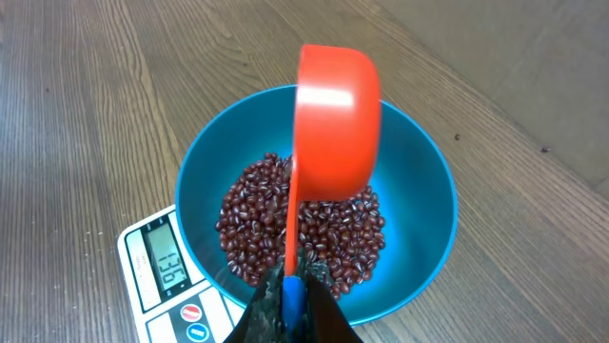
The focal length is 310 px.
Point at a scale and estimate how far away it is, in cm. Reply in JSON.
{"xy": [183, 311], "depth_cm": 21.9}
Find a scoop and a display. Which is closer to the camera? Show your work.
Scoop: at (337, 113), depth ≈ 10.2 cm
Display: at (169, 268), depth ≈ 23.7 cm
Comparison: 10.2 < 23.7
Answer: scoop
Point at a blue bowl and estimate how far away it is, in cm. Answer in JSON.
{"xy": [250, 130], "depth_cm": 24.1}
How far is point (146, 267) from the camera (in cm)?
23.7
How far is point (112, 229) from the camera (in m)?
0.271
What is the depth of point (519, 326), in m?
0.239
